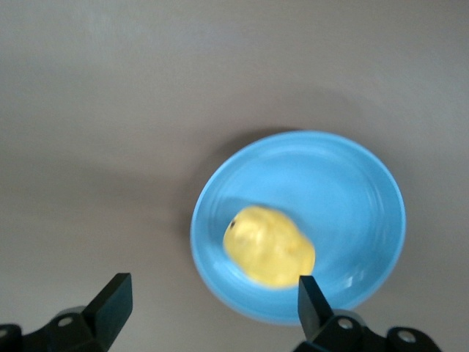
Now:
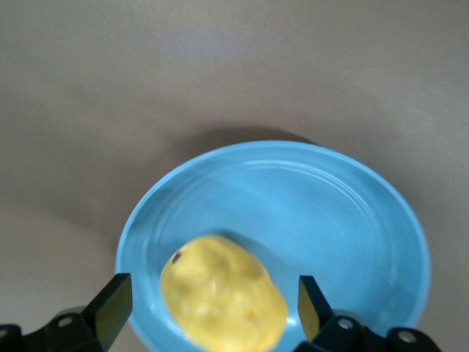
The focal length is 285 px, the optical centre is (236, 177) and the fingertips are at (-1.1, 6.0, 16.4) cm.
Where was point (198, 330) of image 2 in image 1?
[257, 267]
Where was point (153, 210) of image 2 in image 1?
[209, 197]
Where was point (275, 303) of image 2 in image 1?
[305, 242]
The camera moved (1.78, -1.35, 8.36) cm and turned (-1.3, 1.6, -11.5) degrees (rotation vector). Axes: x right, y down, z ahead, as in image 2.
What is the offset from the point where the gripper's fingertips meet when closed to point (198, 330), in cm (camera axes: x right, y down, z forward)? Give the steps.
Same point in image 1: (257, 267)
Lens distortion: small
Without the rotation = (257, 267) rotated by (1.3, -1.6, 11.5) degrees = (231, 261)
Parallax in y = 261 - 330 = -69 px
Pixels from centre = 261 - 177 = 84 px
Depth = (focal length · move down - pixels from centre · move ahead) / parallax = (285 · (-1.35) - 84 · 8.36) / (-69) = (-384.75 - 702.24) / (-69) = -1086.99 / (-69) = 15.8 cm
Right of the camera = (x - centre x) · depth / focal length = (198 - 236) · 15.8 / 285 = -2.1 cm
Down from the camera = (y - centre y) · depth / focal length = (330 - 177) · 15.8 / 285 = 8.5 cm
Offset = (right, down, depth) - fingertips = (-2.1, 8.5, 15.8) - (-1.1, 6.0, 16.4) = (-1.0, 2.5, -0.6) cm
Would the fingertips close on that exact spot? no
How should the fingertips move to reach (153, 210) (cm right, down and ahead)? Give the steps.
Same point in image 1: (209, 197)
Lens distortion: small
Without the rotation = (209, 197) rotated by (1.3, -1.6, 11.5) degrees = (198, 184)
Parallax in x = 198 - 153 = 45 px
Pixels from centre = 198 - 236 = -38 px
Depth = (focal length · move right - pixels from centre · move ahead) / parallax = (285 · 1.78 - (-38) · 8.36) / 45 = (507.3 - (-317.68)) / 45 = 824.98 / 45 = 18.3 cm
Right of the camera = (x - centre x) · depth / focal length = (153 - 236) · 18.3 / 285 = -5.3 cm
Down from the camera = (y - centre y) · depth / focal length = (210 - 177) · 18.3 / 285 = 2.1 cm
Offset = (right, down, depth) - fingertips = (-5.3, 2.1, 18.3) - (-1.1, 6.0, 16.4) = (-4.2, -3.9, 1.9) cm
Would the fingertips close on that exact spot? no
